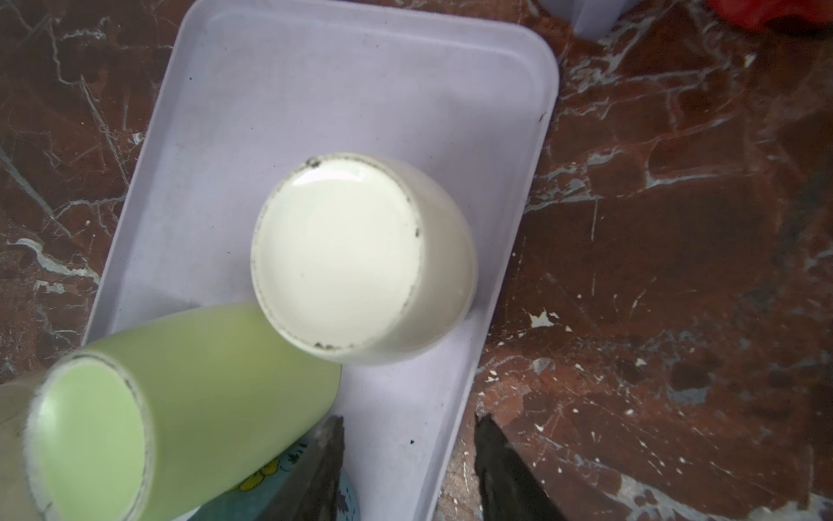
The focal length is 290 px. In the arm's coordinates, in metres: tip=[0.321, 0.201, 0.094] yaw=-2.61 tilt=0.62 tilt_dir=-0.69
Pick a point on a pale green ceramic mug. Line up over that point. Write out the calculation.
Pale green ceramic mug: at (166, 409)
Where the gripper would land: (434, 370)
Gap right in the picture ~ -0.073 m
Gap up in the picture ~ 0.007 m (measured in the arm's xy plane; from this camera angle, the point appears below the landing spot)
Picture right, in the arm's axes = (cos(yaw), sin(yaw)) = (cos(-2.61), sin(-2.61)) = (-0.862, -0.507)
Picture up, in the arm's axes = (-sin(yaw), cos(yaw)) = (0.507, -0.862)
Move = gap right * picture right + gap up * picture up = -0.073 * (-0.862, -0.507) + 0.007 * (0.507, -0.862) = (0.066, 0.031) m
Goal = tip + move = (0.321, 0.201) + (0.066, 0.031) = (0.387, 0.232) m
Length of the move = sqrt(0.066**2 + 0.031**2) = 0.073 m
Lined up before the move (within 0.02 m)? 0.073 >= 0.02, so no
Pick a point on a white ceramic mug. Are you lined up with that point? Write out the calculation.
White ceramic mug: at (365, 257)
Where the gripper would land: (434, 370)
Gap right in the picture ~ -0.004 m
Gap up in the picture ~ 0.049 m
Picture right, in the arm's axes = (cos(yaw), sin(yaw)) = (cos(-2.61), sin(-2.61)) = (-0.862, -0.507)
Picture up, in the arm's axes = (-sin(yaw), cos(yaw)) = (0.507, -0.862)
Move = gap right * picture right + gap up * picture up = -0.004 * (-0.862, -0.507) + 0.049 * (0.507, -0.862) = (0.028, -0.040) m
Goal = tip + move = (0.321, 0.201) + (0.028, -0.040) = (0.349, 0.161) m
Length of the move = sqrt(0.028**2 + (-0.040)**2) = 0.049 m
Lined up (within 0.02 m)? 0.049 >= 0.02, so no
